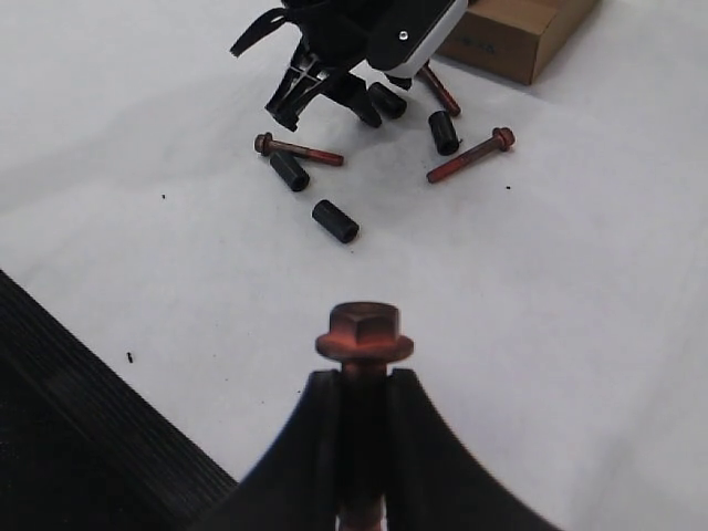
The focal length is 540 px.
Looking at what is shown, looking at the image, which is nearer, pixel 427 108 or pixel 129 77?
pixel 427 108

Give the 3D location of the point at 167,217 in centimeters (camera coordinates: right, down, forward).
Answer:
(-15.1, -1.9, 42.6)

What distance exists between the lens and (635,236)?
1.220ft

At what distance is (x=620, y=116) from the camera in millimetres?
428

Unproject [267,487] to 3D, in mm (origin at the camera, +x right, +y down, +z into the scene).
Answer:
(-12, 31, 69)

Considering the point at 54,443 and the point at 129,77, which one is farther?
the point at 129,77

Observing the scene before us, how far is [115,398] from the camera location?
35.0 centimetres

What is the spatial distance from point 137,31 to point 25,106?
0.131 meters

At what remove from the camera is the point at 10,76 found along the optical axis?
0.537m

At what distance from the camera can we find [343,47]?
13.87 inches

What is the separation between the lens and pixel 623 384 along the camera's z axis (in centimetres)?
32.2

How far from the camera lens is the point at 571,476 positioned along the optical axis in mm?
299

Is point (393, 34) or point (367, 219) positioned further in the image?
point (367, 219)

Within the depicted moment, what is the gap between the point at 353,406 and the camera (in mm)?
89

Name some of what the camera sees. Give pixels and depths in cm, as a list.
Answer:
- bolt [363, 332]: 10.2 cm

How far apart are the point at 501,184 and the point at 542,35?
0.122 m

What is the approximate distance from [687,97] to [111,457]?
488 mm
